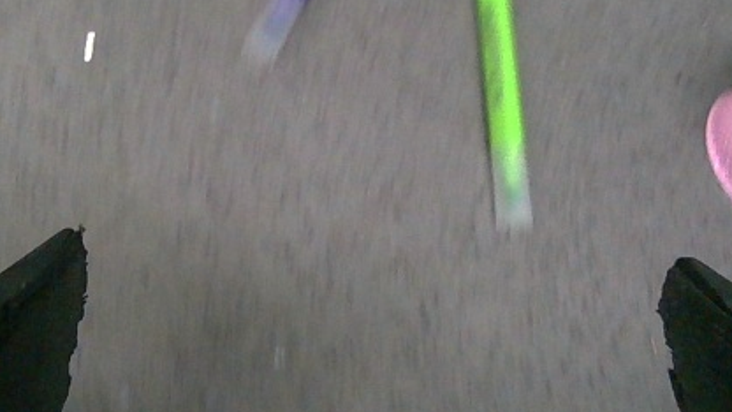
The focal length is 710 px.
[request] Ignoring left-right and up-down, how far ahead of the fingers along the approach axis is the purple pen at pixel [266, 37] (cm)? A rough figure will do. Don't use digits.
[reply] twenty centimetres
[request] Does the extended centerline of the gripper come within 4 centimetres of the purple pen? Reply YES or NO.
[reply] NO
